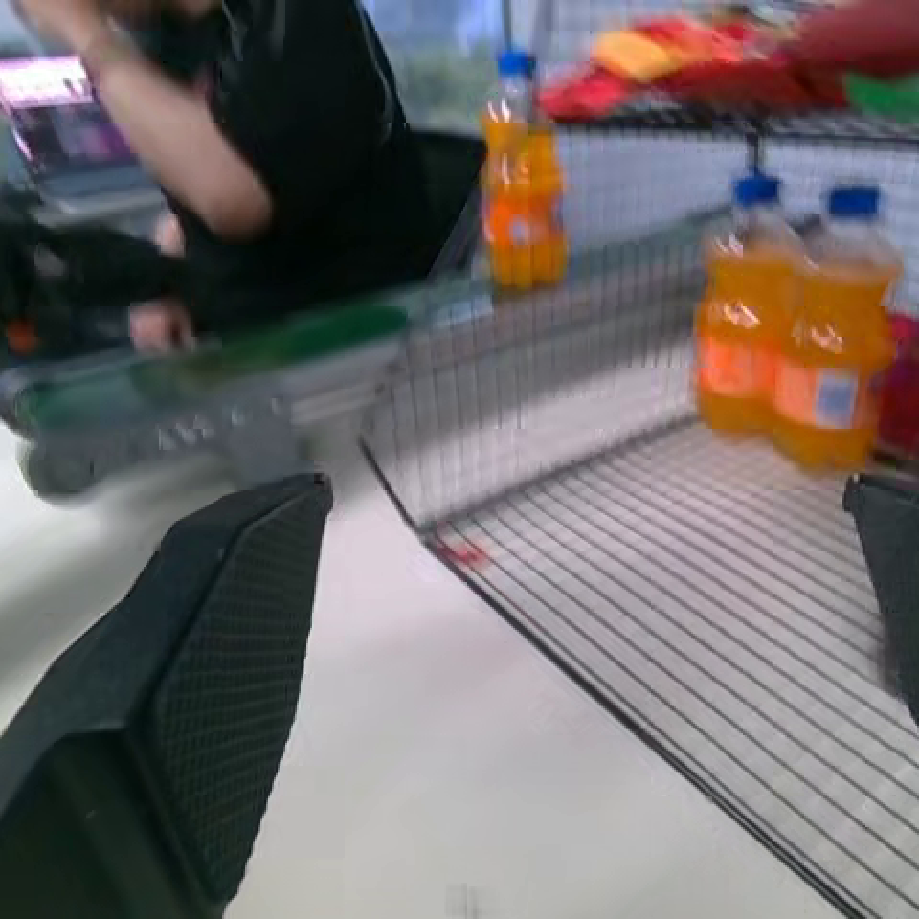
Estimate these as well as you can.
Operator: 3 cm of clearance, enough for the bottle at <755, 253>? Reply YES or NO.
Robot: NO
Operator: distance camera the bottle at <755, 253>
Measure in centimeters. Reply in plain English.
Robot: From the lens, the bottle at <755, 253> is about 44.4 cm away.
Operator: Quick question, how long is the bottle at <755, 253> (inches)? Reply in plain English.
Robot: A ruler laid along the bottle at <755, 253> would read about 6.1 in.
